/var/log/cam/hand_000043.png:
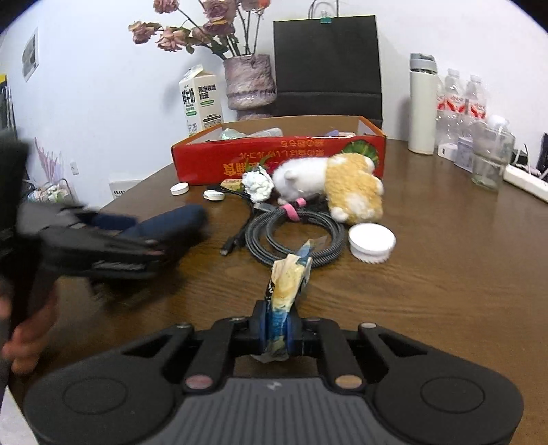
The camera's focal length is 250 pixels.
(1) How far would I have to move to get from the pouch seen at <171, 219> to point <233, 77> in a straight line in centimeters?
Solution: Looks like 49.4 centimeters.
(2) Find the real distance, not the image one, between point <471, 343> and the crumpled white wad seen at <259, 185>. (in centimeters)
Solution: Roughly 26.0 centimeters.
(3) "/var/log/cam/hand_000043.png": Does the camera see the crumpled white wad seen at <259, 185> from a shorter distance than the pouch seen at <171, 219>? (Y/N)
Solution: N.
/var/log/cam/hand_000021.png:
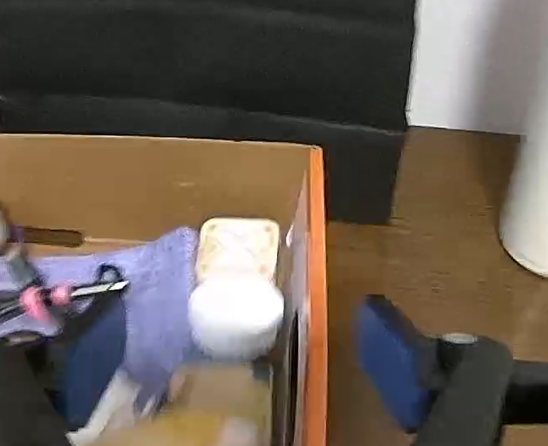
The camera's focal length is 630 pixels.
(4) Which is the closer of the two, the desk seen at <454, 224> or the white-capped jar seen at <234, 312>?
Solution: I'd say the white-capped jar.
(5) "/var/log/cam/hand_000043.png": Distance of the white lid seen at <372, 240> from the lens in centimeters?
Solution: The camera is 20.6 centimeters from the white lid seen at <372, 240>.
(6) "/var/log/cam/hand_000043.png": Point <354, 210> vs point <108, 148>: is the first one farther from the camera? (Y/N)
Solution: N.
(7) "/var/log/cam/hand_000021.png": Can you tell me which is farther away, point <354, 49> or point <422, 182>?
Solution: Point <422, 182> is more distant.
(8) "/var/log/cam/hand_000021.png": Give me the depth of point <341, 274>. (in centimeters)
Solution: 34.2 centimeters, roughly.
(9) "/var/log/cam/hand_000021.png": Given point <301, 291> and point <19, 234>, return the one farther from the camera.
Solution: Point <19, 234>, by depth.
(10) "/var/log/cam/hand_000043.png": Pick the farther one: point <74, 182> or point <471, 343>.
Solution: My answer is point <74, 182>.
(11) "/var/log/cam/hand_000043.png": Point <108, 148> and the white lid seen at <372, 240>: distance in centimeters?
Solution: That's roughly 124.5 centimeters.
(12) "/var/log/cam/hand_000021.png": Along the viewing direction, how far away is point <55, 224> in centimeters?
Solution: Around 33.9 centimeters.
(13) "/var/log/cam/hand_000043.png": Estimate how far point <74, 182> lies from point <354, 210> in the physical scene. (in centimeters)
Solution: About 168.8 centimeters apart.
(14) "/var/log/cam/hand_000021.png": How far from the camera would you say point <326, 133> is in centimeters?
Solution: It's roughly 33.1 centimeters from the lens.
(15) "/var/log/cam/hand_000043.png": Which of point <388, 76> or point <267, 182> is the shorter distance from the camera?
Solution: Going with point <267, 182>.
